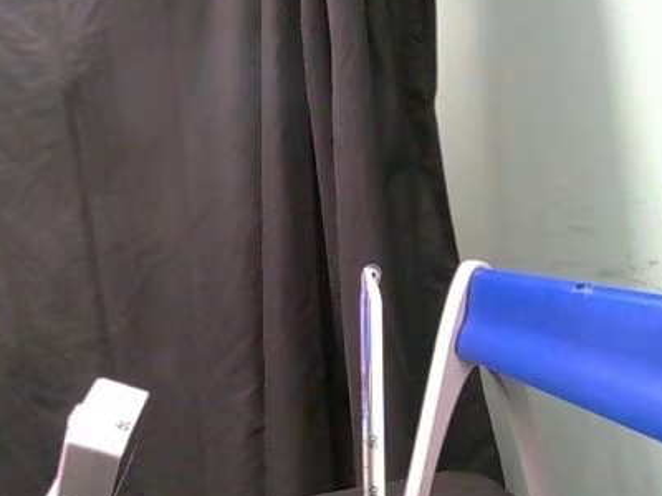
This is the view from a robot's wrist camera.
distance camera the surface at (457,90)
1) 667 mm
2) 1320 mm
2

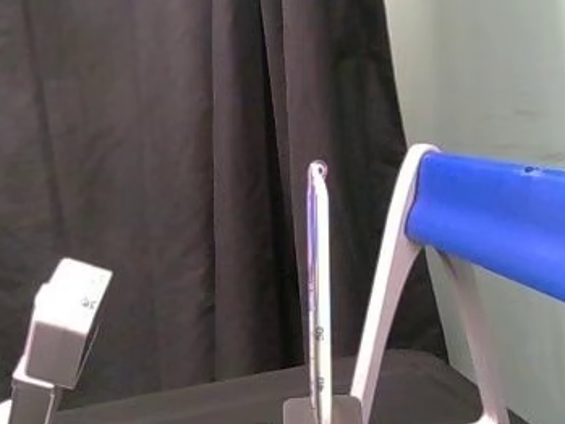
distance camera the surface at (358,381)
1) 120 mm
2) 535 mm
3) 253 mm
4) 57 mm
2

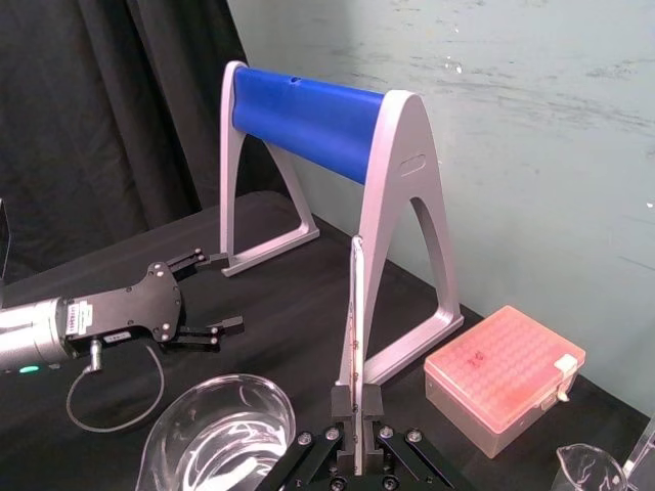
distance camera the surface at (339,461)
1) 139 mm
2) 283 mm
1

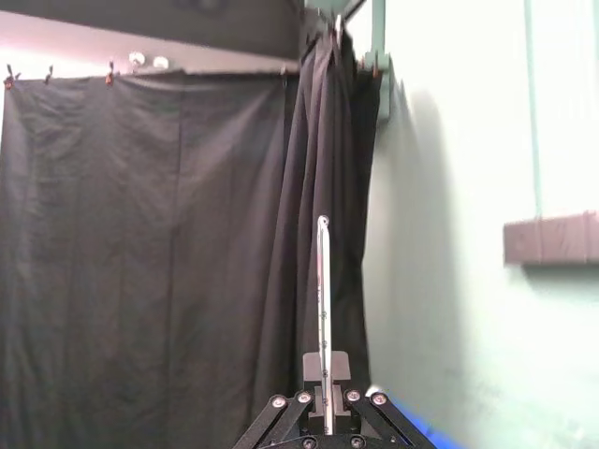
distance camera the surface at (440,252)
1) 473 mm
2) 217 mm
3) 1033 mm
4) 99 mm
3

